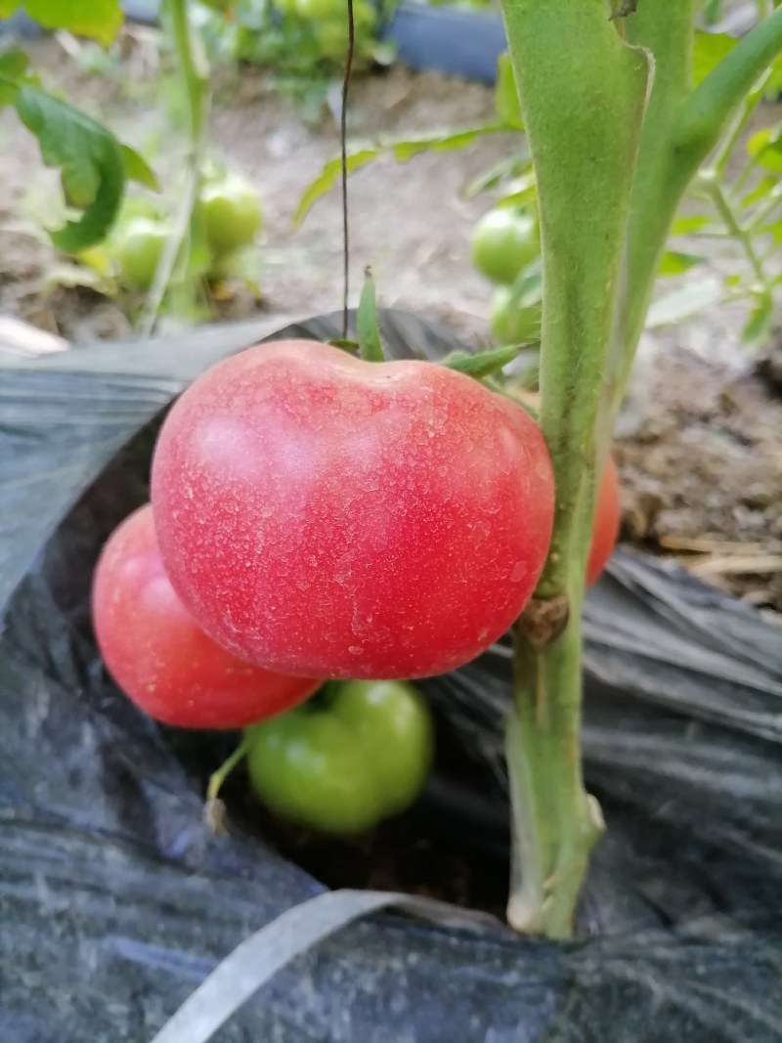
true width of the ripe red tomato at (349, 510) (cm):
8.6
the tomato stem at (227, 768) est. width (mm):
4
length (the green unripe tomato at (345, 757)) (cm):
5.7
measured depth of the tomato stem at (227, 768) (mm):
371
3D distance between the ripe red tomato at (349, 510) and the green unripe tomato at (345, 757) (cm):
13.1
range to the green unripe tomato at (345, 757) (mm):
382
